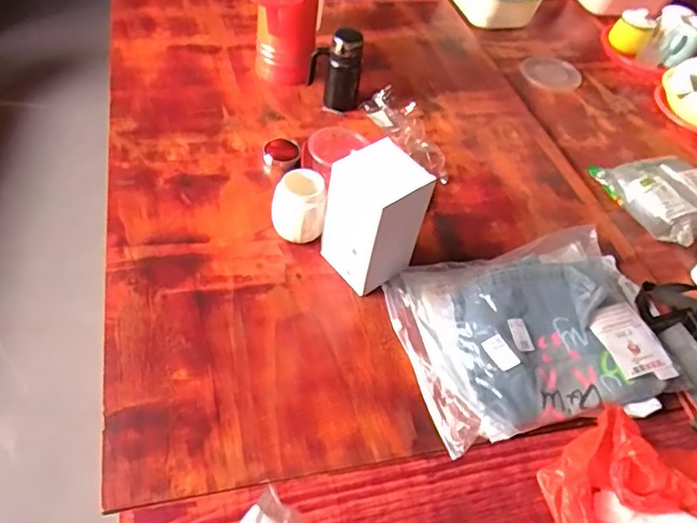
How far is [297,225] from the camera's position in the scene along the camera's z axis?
905 mm

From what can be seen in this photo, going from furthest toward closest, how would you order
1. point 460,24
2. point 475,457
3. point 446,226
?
point 460,24, point 446,226, point 475,457

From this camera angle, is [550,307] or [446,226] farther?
[446,226]

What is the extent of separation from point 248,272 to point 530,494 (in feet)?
1.671

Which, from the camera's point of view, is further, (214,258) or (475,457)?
(214,258)

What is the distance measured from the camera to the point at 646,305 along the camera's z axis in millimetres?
971

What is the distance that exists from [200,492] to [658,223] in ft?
3.036

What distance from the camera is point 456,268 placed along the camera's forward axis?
937mm

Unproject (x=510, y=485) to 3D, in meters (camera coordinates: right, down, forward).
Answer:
(0.206, 0.286, 0.738)

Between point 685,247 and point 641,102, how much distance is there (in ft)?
1.699

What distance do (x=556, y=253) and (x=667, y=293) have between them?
6.90 inches

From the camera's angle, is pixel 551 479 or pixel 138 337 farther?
pixel 138 337

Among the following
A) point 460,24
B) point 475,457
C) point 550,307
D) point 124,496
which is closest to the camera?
point 124,496

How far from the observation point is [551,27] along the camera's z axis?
70.52 inches

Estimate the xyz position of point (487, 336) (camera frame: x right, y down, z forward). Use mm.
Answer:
(197, 107, 821)

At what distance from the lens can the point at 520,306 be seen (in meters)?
0.867

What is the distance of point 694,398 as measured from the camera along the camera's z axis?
857 millimetres

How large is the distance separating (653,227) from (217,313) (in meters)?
0.817

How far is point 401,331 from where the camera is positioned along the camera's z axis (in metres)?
0.852

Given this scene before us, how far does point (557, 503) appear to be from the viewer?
2.323 ft

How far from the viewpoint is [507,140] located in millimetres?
1232

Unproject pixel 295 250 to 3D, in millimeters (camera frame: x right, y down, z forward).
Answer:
(-91, -18, 946)

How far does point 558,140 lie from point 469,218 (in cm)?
38.4
